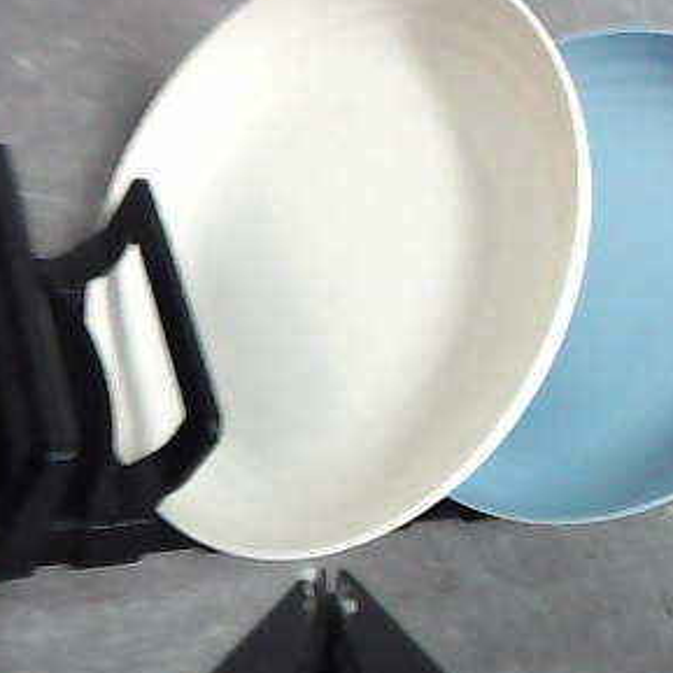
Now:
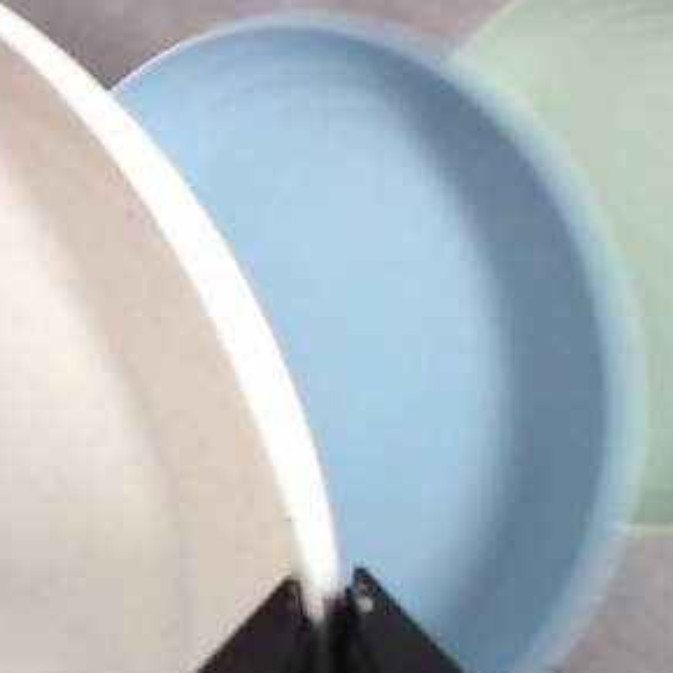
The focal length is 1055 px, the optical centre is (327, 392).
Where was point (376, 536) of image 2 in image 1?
[632, 369]
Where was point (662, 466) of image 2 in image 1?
out of view
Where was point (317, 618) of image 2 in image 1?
on the gripper
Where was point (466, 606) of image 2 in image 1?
out of view
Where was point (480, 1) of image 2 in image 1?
out of view
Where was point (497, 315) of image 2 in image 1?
out of view
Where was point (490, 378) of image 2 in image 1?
out of view
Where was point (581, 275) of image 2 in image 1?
out of view
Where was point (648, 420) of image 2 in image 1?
out of view
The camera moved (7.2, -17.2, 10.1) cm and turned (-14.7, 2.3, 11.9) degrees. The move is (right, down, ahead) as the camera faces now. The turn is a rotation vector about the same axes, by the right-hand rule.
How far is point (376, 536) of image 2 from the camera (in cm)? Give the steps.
Same point in image 1: (632, 369)
Lens distortion: small
Without the rotation = (632, 369) rotated by (14.7, -2.3, -11.9) degrees = (559, 32)
Parallax in y = 32 - 536 = -504 px
Pixels from centre = 32 - 392 = -360 px
Depth = (focal length * move down - pixels from centre * move ahead) / parallax = (1055 * (-17.2) - (-360) * 10.1) / (-504) = (-18146 - (-3636)) / (-504) = -14510 / (-504) = 28.8 cm
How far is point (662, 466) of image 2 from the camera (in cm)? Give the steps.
Same point in image 1: out of view, so can't triangulate
Depth ~ 38.1 cm
